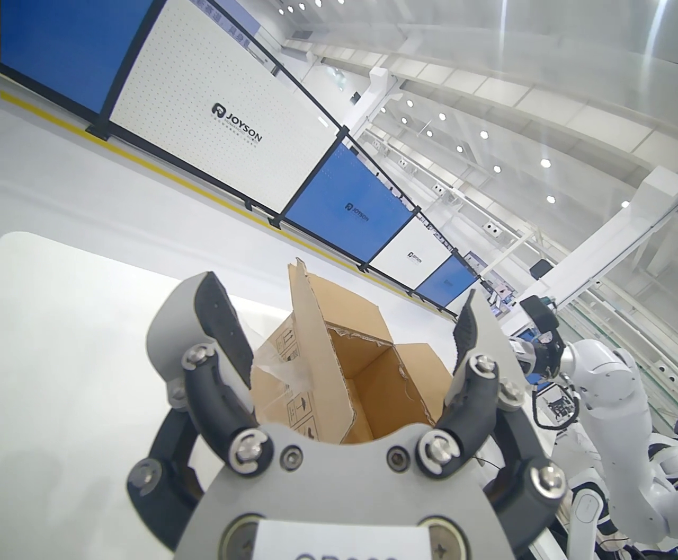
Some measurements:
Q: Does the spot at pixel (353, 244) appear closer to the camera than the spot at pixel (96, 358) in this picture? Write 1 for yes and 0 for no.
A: 0
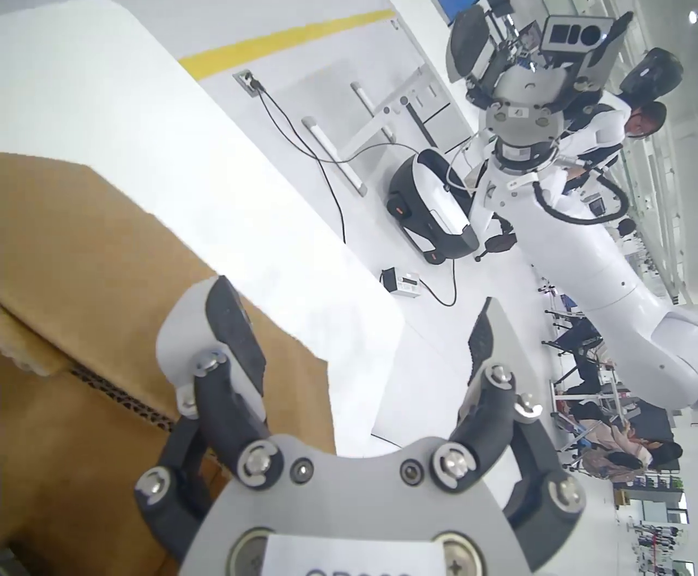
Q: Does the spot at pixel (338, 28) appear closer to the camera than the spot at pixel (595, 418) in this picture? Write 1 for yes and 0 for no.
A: 1
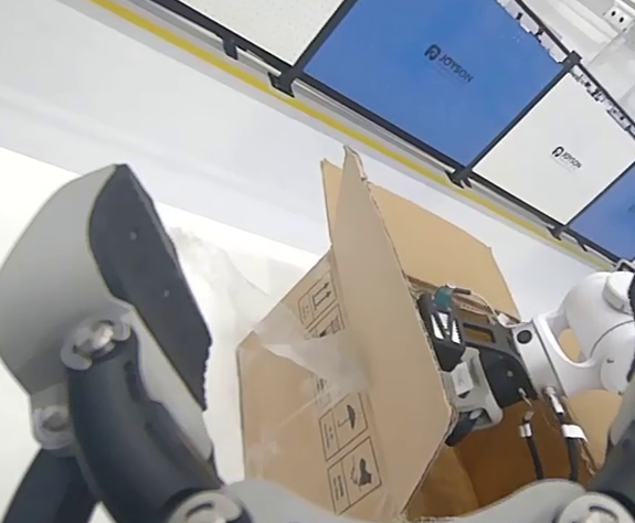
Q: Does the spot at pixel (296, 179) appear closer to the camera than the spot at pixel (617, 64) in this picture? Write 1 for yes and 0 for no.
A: 1
